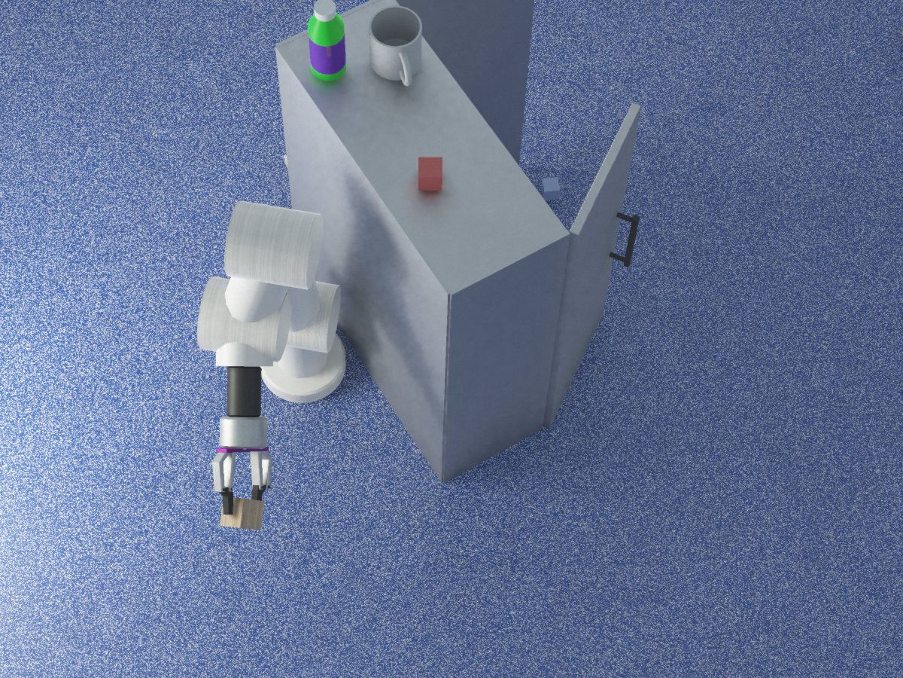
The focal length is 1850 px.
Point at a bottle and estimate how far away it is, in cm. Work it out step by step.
Position in the image: (326, 41)
Endpoints: (309, 41), (344, 39)
Apparent size = √((344 - 309)² + (41 - 39)²) = 35 px
Actual size ≈ 4.8 cm
Distance = focal length × actual size / apparent size = 1850 × 4.8 / 35 = 253.7 cm
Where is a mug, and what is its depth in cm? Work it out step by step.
Position in the image: (396, 43)
Endpoints: (369, 45), (421, 45)
Apparent size = 421 - 369 = 52 px
Actual size ≈ 7.3 cm
Distance = focal length × actual size / apparent size = 1850 × 7.3 / 52 = 259.7 cm
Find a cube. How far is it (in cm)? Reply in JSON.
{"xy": [244, 514], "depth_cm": 274.3}
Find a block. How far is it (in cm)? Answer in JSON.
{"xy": [430, 173], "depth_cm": 255.1}
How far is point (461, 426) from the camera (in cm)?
288.4
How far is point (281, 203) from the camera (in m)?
3.288
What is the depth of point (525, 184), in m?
2.586
